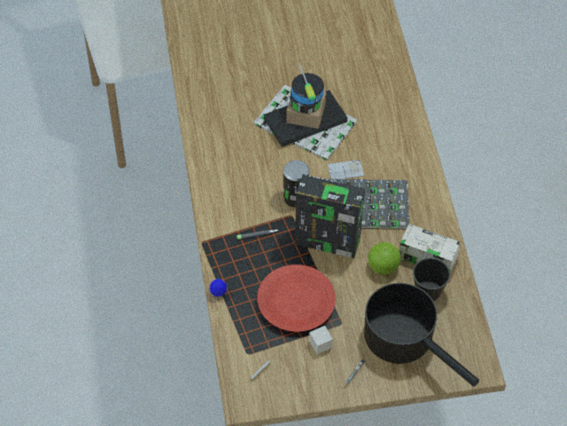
Does the camera see point (115, 403) from a shorter distance than the pot near (405, 327)? Write 1 for yes and 0 for no.
Answer: 0
Tell me the distance from the viewpoint to the cube near (321, 340).
Answer: 10.4 ft
Which is nearer in depth, the box near (329, 216) or point (201, 307)?
Answer: the box near (329, 216)
What distance is point (261, 285) from the camera at?
Answer: 10.7 ft
